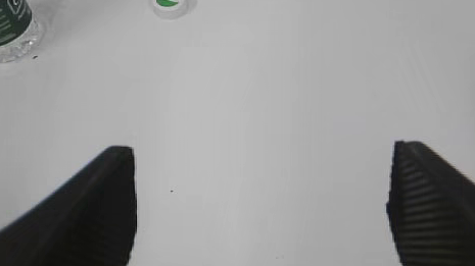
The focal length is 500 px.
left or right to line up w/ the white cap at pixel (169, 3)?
left
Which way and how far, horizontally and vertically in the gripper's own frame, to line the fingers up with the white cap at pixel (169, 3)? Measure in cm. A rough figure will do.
8 to the left, then 5 down
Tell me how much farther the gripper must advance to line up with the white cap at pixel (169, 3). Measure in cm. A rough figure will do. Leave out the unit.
34
